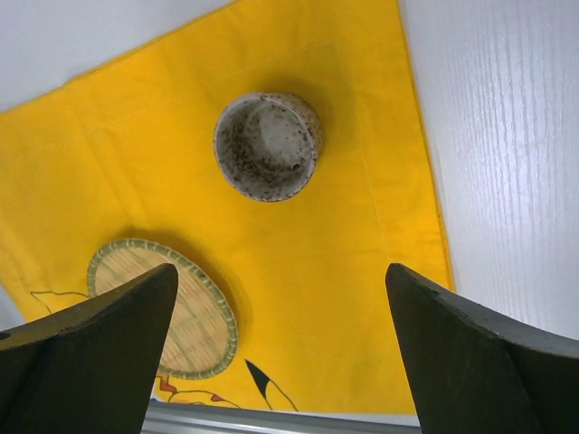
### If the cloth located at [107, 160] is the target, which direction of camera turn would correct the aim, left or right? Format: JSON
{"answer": "left"}

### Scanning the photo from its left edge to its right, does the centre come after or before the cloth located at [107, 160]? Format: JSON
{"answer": "after"}

